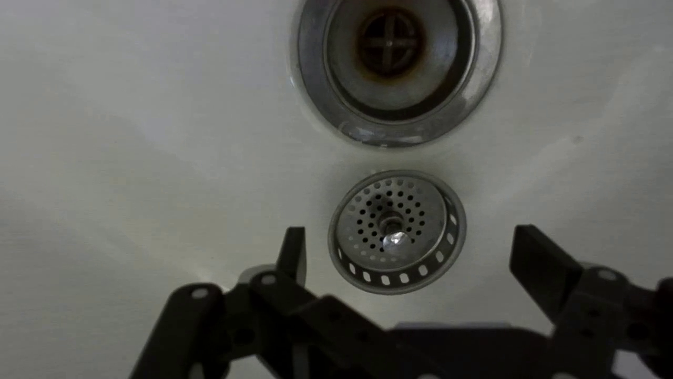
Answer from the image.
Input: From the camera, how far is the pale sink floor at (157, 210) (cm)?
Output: 25.3 cm
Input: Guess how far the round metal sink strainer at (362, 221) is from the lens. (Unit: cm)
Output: 24.6 cm
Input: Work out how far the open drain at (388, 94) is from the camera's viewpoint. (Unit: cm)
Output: 23.2 cm
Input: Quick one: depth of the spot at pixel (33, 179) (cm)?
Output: 23.7 cm
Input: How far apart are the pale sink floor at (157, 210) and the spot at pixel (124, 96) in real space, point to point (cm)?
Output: 7.4 cm
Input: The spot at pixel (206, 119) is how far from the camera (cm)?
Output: 22.9 cm
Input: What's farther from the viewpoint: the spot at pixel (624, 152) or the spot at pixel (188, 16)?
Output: the spot at pixel (624, 152)
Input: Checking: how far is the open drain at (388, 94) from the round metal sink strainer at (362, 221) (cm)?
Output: 8.0 cm
